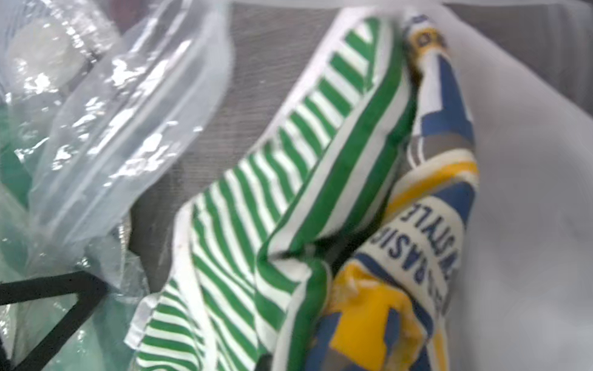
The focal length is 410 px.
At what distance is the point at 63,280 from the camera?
0.236 m

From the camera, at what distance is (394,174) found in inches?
4.88

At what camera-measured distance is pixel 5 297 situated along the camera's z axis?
0.218m

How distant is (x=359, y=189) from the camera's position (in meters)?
0.122

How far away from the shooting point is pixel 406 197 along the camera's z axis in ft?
0.379

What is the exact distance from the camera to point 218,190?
0.197 m

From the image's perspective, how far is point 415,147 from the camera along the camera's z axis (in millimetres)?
120

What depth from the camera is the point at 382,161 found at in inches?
4.85
